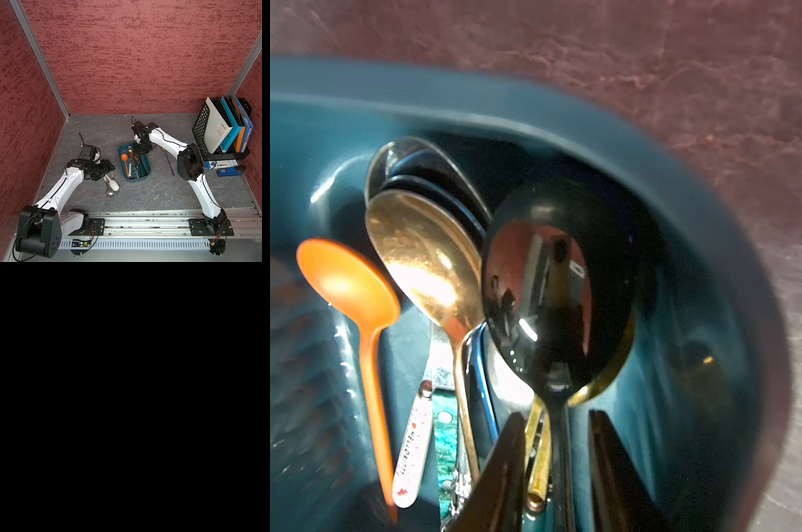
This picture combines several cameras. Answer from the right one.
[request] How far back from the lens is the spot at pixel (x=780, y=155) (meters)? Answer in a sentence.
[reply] The spot at pixel (x=780, y=155) lies at roughly 0.084 m from the camera.
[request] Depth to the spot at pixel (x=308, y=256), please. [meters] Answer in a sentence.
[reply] From where the picture was taken, the spot at pixel (x=308, y=256) is about 0.115 m away.
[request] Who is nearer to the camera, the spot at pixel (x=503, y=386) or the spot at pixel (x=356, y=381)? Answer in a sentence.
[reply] Looking at the spot at pixel (x=503, y=386) and the spot at pixel (x=356, y=381), what sits nearer the lens is the spot at pixel (x=503, y=386).
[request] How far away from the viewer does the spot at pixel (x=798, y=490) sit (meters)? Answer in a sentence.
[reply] Relative to the camera, the spot at pixel (x=798, y=490) sits at a depth of 0.124 m.
